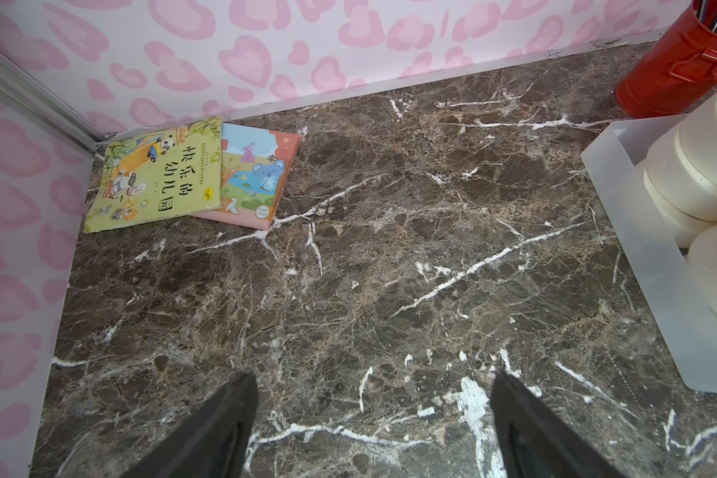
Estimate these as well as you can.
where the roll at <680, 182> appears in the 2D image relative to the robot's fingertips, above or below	above
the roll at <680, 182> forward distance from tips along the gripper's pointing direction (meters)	0.23
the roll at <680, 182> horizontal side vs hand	right
